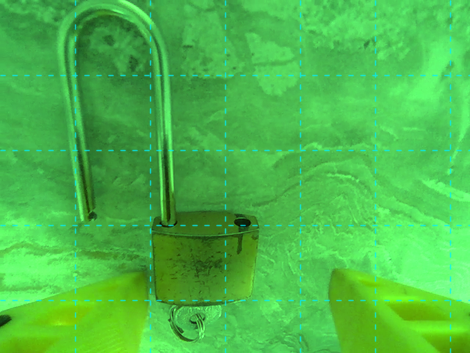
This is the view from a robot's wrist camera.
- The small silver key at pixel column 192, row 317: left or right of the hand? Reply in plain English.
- The small silver key at pixel column 192, row 317 is positioned to the gripper's left.
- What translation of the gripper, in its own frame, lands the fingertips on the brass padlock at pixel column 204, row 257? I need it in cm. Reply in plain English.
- The gripper-frame move from the fingertips to the brass padlock at pixel column 204, row 257 is 1.0 centimetres left, 1.8 centimetres up and 0.7 centimetres back.
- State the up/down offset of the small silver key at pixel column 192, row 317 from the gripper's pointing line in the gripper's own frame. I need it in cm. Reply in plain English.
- The gripper-frame vertical offset from the gripper line to the small silver key at pixel column 192, row 317 comes out to 1.7 centimetres down.
